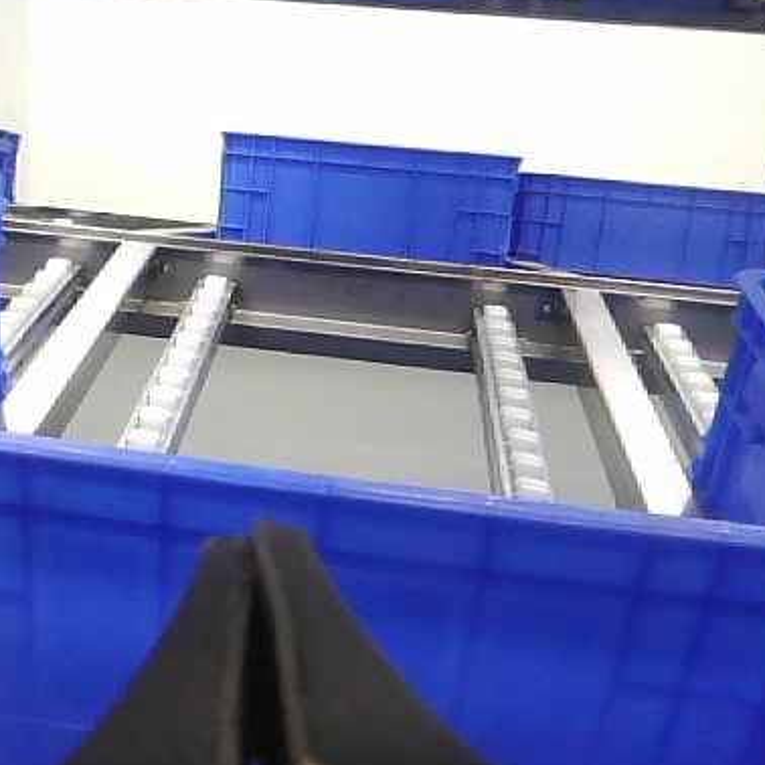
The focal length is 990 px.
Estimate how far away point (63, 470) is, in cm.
42.5
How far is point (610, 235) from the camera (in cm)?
154.4
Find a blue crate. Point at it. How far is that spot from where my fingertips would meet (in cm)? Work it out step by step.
Where the fingertips would meet: at (256, 606), depth ~ 11.7 cm
Blue crate: at (426, 205), depth ~ 130.7 cm
Forward = object depth - fingertip depth = 130.7 - 11.7 = 119.0 cm
Right of the fingertips ~ 23.0 cm
Down from the fingertips ~ -20.6 cm
Total distance = sqrt(forward**2 + right**2 + down**2) = sqrt(119.0**2 + 23.0**2 + (-20.6)**2) = 122.9 cm
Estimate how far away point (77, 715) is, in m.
0.479
